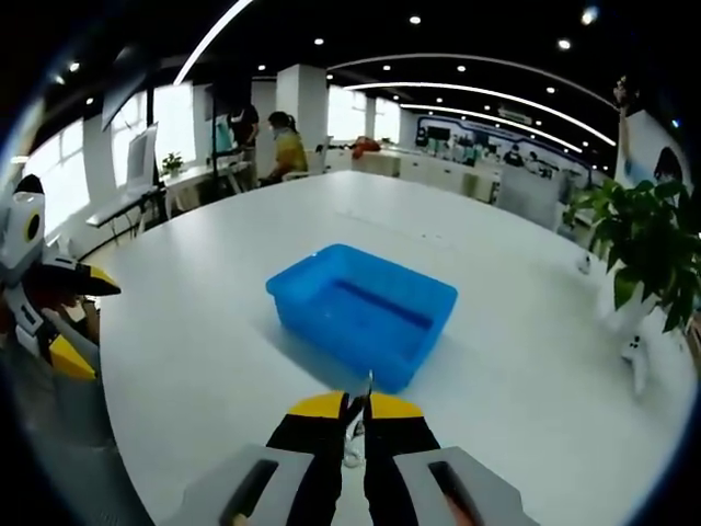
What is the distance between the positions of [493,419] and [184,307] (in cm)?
38.6

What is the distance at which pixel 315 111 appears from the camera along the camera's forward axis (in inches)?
120.92

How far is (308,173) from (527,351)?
79.85 inches

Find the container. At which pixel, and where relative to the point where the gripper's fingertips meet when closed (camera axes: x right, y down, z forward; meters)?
(363, 312), offset (0.007, -0.023, 0.142)

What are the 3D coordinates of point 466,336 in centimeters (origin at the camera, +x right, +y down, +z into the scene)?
(13.1, 6.7, 24.2)

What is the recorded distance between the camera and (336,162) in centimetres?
287.2

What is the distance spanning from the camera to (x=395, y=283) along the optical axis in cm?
26.7

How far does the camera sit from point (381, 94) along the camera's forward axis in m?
4.139

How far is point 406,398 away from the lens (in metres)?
0.182

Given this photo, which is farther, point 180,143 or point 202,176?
point 180,143

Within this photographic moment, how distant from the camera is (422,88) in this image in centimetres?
356.8

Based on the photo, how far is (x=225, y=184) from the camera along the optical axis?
200.5 centimetres

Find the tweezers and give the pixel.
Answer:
(363, 399)

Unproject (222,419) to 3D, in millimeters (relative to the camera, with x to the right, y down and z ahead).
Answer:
(-112, 120, 149)

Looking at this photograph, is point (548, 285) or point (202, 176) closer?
point (548, 285)

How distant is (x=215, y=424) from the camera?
14.3cm

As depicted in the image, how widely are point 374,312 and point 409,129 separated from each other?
19.566 ft

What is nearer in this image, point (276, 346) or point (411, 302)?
point (276, 346)

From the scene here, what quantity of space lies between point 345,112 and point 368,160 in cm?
256.4
